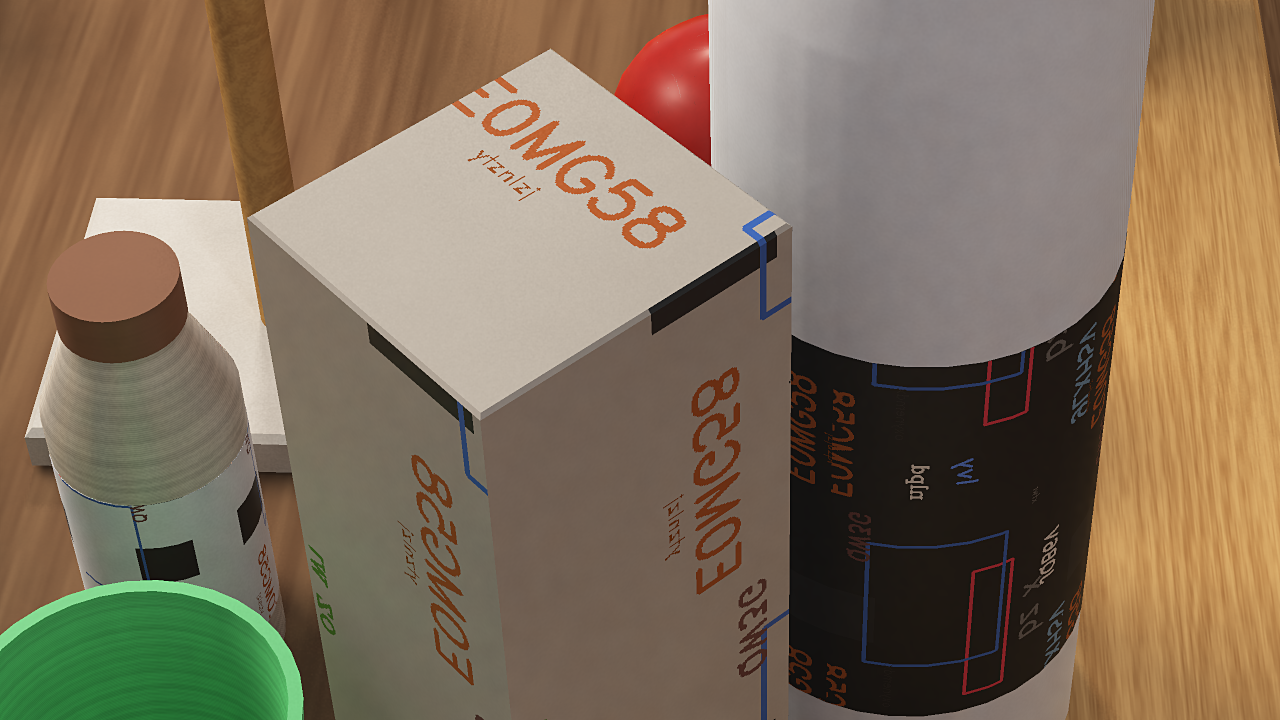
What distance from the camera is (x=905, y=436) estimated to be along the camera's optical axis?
59.1 cm

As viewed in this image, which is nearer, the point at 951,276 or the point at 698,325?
the point at 698,325

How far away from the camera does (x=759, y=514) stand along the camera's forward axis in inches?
22.31

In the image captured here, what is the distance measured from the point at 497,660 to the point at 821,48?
0.425 ft

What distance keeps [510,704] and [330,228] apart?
98 mm

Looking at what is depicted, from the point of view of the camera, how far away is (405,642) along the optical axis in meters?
0.571

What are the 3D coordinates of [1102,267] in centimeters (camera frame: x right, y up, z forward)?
(9.4, 1.9, 58.1)

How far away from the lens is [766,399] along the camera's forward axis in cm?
54.5

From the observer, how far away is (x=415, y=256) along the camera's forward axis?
0.515 m

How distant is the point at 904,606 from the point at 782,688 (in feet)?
0.119

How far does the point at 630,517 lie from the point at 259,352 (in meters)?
0.271

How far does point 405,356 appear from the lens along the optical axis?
0.499 metres

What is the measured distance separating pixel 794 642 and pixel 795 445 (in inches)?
2.60

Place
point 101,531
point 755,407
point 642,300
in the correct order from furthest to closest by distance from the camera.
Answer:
point 101,531 → point 755,407 → point 642,300

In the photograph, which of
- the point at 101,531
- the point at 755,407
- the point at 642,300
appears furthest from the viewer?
the point at 101,531

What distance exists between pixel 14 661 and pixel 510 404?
0.527ft

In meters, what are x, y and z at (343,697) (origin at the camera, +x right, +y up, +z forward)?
(-0.065, -0.074, 0.620)

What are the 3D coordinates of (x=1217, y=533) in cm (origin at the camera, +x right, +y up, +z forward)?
(15.2, -4.6, 74.8)

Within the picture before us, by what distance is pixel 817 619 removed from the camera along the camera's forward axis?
0.642 meters

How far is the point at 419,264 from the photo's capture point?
0.514 metres

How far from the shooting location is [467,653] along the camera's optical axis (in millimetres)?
547

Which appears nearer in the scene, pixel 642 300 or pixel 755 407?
pixel 642 300
